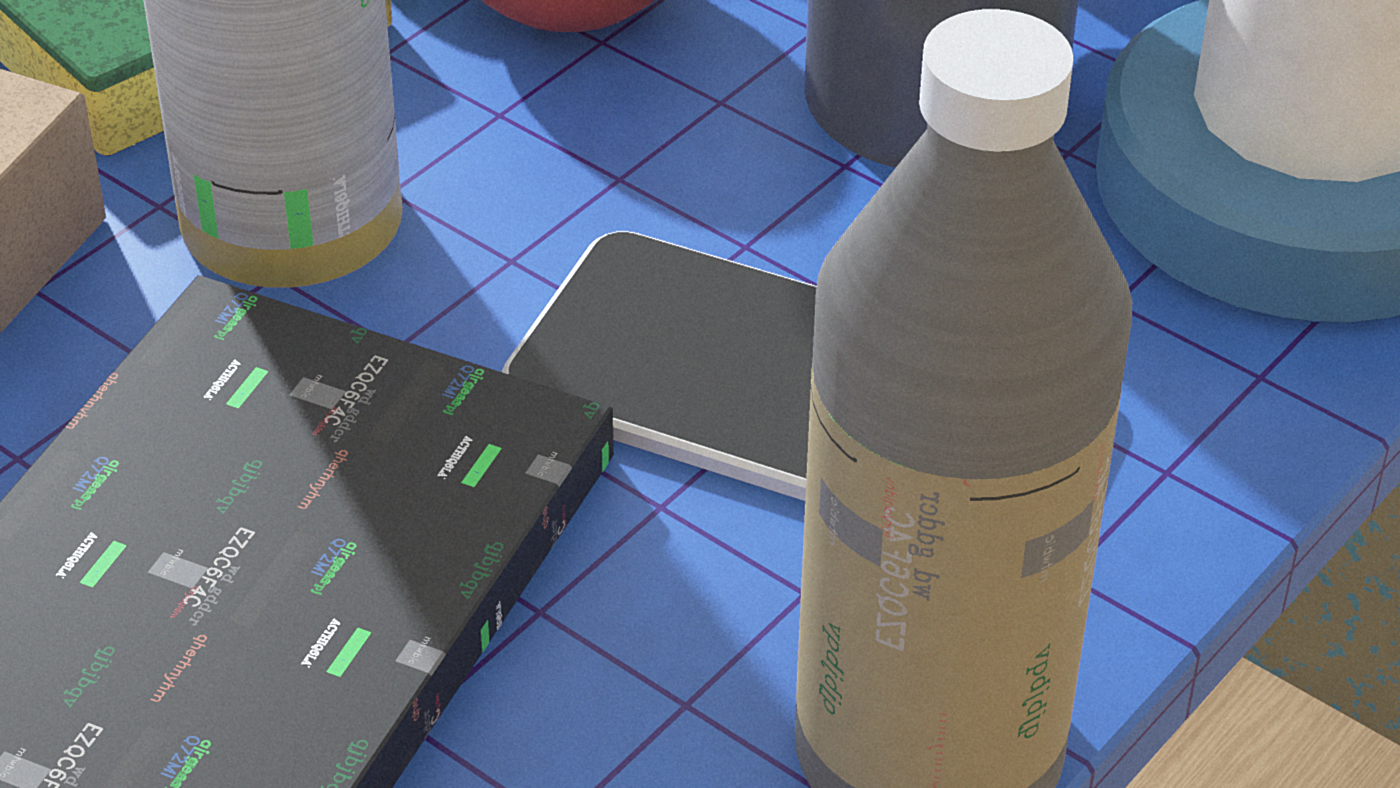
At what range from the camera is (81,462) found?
761 mm

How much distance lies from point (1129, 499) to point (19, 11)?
1.239ft

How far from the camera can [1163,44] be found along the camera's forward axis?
34.40 inches

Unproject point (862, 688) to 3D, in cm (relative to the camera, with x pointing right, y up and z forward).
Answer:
(3.8, -6.9, 66.4)

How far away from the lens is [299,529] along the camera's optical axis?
744 mm

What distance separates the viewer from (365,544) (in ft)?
2.43

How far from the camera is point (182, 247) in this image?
85.5cm

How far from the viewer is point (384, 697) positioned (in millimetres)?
703

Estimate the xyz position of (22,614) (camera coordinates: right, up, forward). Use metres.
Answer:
(-0.172, -0.056, 0.722)

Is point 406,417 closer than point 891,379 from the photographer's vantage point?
No

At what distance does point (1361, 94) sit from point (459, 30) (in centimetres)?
29.9

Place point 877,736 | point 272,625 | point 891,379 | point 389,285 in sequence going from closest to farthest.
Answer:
1. point 891,379
2. point 877,736
3. point 272,625
4. point 389,285

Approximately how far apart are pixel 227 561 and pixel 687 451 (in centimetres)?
13.2

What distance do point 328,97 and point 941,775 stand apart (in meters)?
0.27

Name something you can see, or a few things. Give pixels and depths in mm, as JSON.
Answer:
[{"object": "bottle", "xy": [960, 437], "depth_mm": 598}]

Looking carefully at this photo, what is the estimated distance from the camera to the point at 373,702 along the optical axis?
2.303 ft

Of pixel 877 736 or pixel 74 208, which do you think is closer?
pixel 877 736

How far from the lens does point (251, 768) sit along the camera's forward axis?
68.7 centimetres
